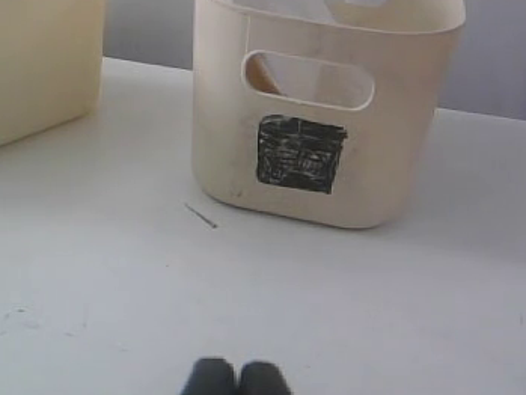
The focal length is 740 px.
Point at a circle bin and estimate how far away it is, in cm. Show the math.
Pixel: (330, 159)
Opposite edges: (194, 61), (435, 96)
Span in the image = sqrt((435 - 194)^2 + (96 - 61)^2) = 244 px
Real span: about 16.0 cm
Distance from the camera = focal length * real span / span in the image = 740 * 16.0 / 244 = 48.5 cm
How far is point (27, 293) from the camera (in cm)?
44.1
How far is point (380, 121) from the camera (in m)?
0.48
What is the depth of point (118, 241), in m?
0.50
